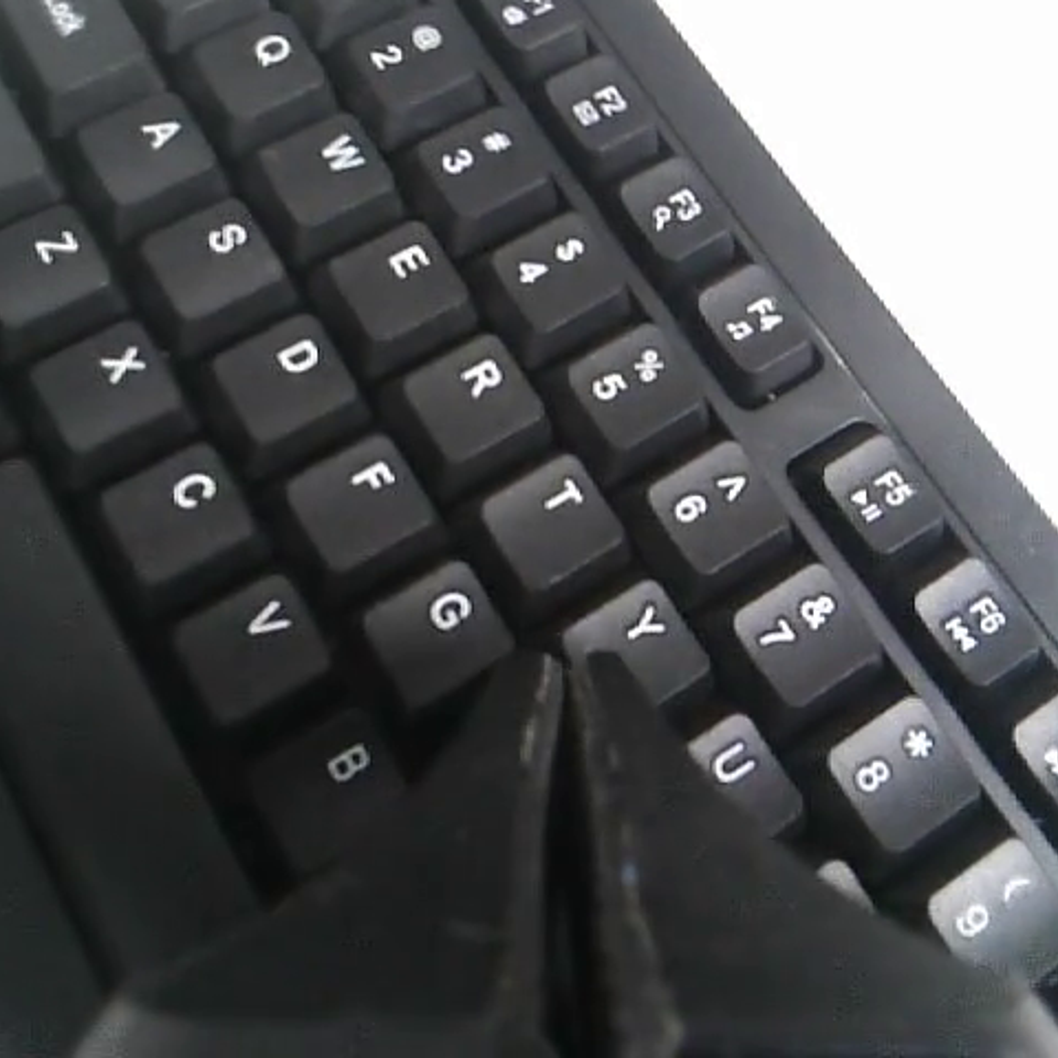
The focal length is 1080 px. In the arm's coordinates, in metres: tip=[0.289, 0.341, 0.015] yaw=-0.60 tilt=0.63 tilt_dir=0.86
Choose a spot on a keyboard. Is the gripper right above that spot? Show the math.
Keyboard: at (322, 353)
Where the gripper would land: (560, 791)
Error right in the image ≈ -0.030 m
Error up in the image ≈ 0.053 m
Image right, in the arm's axes = (cos(yaw), sin(yaw)) = (cos(-0.60), sin(-0.60)) = (0.825, -0.565)
Image up, in the arm's axes = (-sin(yaw), cos(yaw)) = (0.565, 0.825)
Move = error right × image right + error up × image up = -0.030 × (0.825, -0.565) + 0.053 × (0.565, 0.825) = (0.005, 0.061) m
New position = tip + move = (0.289, 0.341) + (0.005, 0.061) = (0.294, 0.402) m
Distance to move = √(0.005² + 0.061²) = 0.061 m
Lined up (within 0.02 m)? 0.061 ≥ 0.02, so no
